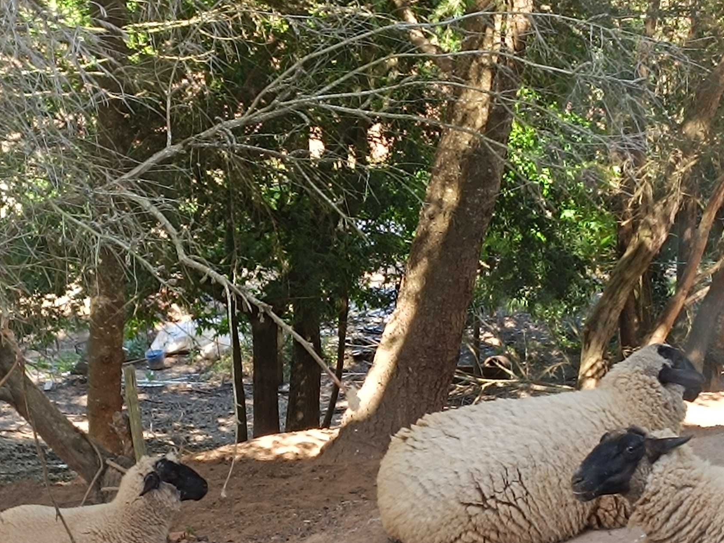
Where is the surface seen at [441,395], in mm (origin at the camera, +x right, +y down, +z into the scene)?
(624, 989, 12192)

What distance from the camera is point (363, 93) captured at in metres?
9.51

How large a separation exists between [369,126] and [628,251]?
2.93 metres

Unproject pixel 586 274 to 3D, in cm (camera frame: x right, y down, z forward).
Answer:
(228, 4, 1579)

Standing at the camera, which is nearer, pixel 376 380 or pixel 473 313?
pixel 376 380

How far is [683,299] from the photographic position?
47.7ft

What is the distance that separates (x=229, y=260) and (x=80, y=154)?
5.44 m

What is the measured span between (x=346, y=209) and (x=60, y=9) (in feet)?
14.9

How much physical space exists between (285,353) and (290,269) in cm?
297

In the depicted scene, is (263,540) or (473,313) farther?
(473,313)

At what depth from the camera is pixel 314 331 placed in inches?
590

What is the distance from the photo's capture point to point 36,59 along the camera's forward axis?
777cm

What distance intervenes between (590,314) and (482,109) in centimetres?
424

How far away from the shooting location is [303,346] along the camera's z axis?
9.83m

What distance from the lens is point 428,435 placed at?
9.76 metres

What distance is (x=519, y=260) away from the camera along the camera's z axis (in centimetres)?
1518

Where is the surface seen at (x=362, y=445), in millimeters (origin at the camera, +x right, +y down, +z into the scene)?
(-1, 1383, 12137)

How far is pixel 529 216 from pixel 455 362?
3.00 m

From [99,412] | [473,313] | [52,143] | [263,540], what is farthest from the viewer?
[473,313]

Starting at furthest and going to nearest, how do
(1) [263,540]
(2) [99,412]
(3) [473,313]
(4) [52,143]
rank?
(3) [473,313] > (2) [99,412] > (1) [263,540] > (4) [52,143]

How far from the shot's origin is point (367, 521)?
10.4 metres

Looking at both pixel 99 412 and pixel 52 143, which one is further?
pixel 99 412

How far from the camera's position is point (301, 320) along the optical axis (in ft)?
49.4
